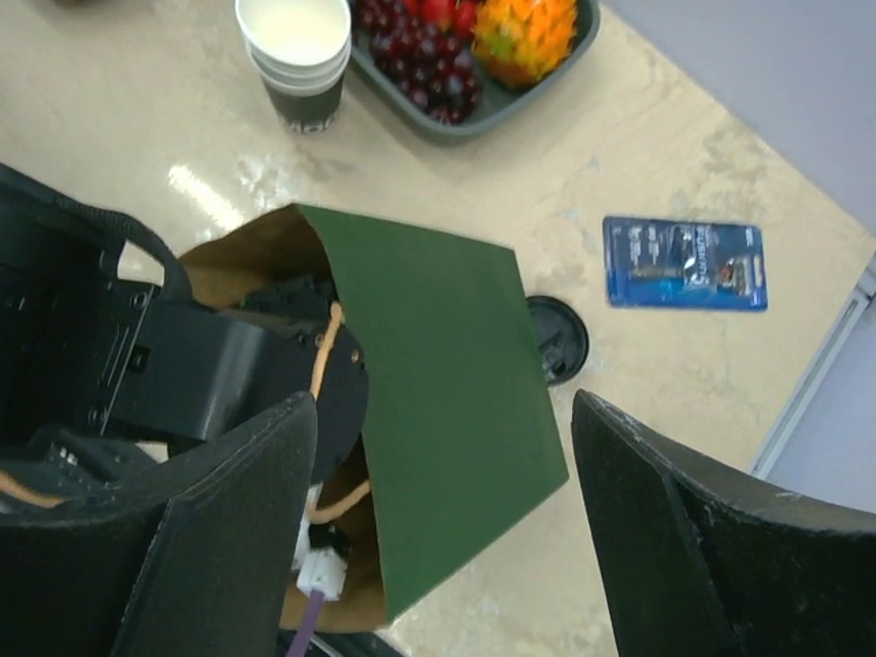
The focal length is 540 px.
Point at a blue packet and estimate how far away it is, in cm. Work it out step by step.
Pixel: (680, 264)
Edges: (683, 308), (686, 220)
Size in pixels = √((686 - 683)² + (308 - 220)²) = 88 px
True size ≈ 10.2 cm
Depth = focal length · true size / size in pixels = 540 · 10.2 / 88 = 62.6 cm
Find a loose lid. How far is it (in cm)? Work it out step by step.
Pixel: (555, 338)
Edges: (552, 298), (571, 377)
Size in pixels = √((571 - 552)² + (377 - 298)²) = 81 px
True size ≈ 8.2 cm
Depth = focal length · true size / size in pixels = 540 · 8.2 / 81 = 54.7 cm
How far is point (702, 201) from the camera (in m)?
0.62
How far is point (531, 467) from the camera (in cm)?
42.1
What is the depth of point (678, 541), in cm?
8.0
